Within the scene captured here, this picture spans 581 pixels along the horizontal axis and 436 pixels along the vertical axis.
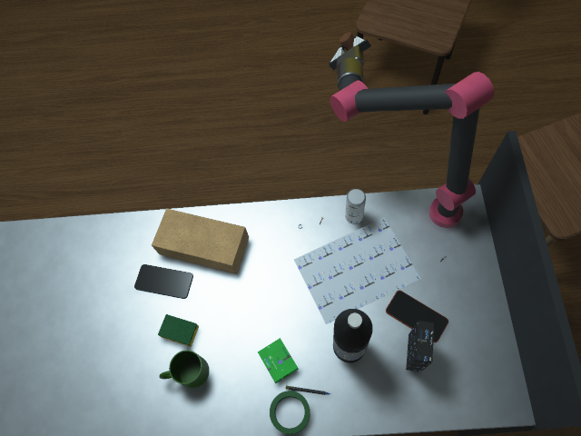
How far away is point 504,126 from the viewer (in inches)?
101.59

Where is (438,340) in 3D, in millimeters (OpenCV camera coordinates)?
(391, 324, 1368)

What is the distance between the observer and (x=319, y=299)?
1442 mm

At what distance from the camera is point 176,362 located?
1.349 m

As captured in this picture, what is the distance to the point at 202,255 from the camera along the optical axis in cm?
143.4

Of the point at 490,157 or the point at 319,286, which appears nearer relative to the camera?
the point at 319,286

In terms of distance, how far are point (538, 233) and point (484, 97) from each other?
0.354 meters

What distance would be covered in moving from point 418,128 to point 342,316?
1.683m

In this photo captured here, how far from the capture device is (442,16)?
2.300 m

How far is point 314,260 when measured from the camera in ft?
4.885

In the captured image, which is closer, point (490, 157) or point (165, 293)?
point (165, 293)

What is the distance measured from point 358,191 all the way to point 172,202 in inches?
53.14

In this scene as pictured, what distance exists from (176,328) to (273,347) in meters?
0.271

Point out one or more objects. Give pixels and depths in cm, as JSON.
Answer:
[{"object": "box", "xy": [420, 346], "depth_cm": 120.9}, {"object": "phone", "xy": [163, 281], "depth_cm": 148.5}, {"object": "can", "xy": [355, 206], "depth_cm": 141.1}]

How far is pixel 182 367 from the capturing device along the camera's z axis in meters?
1.387

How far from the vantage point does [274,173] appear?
2557 mm

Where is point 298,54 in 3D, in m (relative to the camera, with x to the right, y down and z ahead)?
(0.043, -0.906, 2.854)

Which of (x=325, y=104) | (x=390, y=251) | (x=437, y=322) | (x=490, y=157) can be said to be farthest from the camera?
(x=325, y=104)
